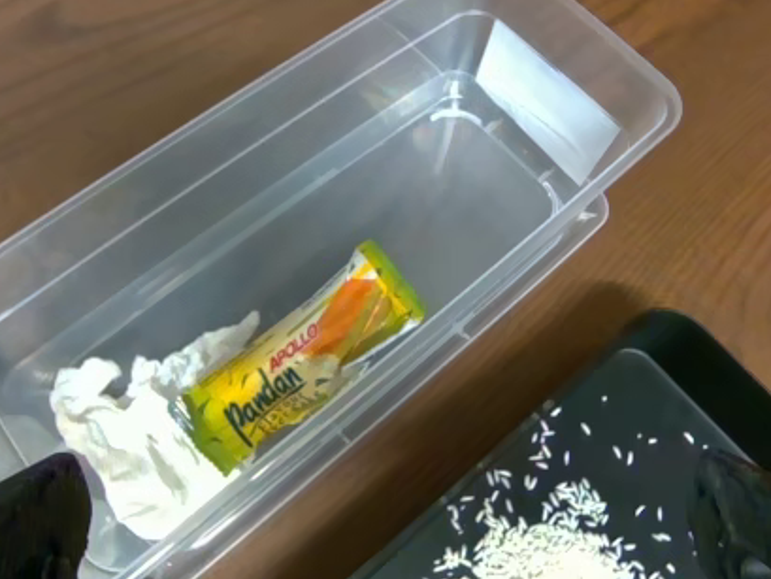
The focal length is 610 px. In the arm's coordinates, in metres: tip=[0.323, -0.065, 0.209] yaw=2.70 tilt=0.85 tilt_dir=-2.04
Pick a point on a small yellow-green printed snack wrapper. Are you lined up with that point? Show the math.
Small yellow-green printed snack wrapper: at (283, 378)
Spot straight below the gripper: (365, 544)
Gap right in the image ≈ -0.041 m
Gap up in the image ≈ 0.076 m
Image right, in the arm's axes = (cos(yaw), sin(yaw)) = (cos(2.70), sin(2.70)) = (-0.904, 0.427)
Image up, in the arm's axes = (-sin(yaw), cos(yaw)) = (-0.427, -0.904)
Move = gap right * image right + gap up * image up = -0.041 * (-0.904, 0.427) + 0.076 * (-0.427, -0.904) = (0.005, -0.086) m
Goal = tip + move = (0.323, -0.065) + (0.005, -0.086) = (0.328, -0.151) m
Distance to move = sqrt(0.005^2 + (-0.086)^2) = 0.086 m
Lined up (within 0.02 m)? 0.086 >= 0.02, so no
